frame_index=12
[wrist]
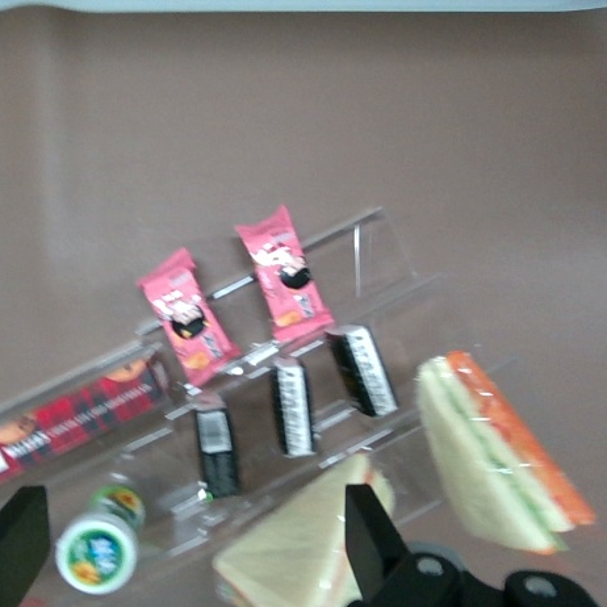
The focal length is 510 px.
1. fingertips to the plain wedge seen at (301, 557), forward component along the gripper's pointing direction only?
16.9 centimetres.
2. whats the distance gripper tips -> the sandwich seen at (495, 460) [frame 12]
26.6 centimetres.
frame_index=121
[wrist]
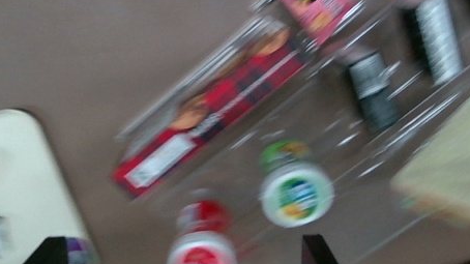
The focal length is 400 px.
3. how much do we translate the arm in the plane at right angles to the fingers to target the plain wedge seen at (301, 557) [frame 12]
Right: 5.5 centimetres / down: 13.2 centimetres.
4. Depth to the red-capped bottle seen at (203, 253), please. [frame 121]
37.8 centimetres.
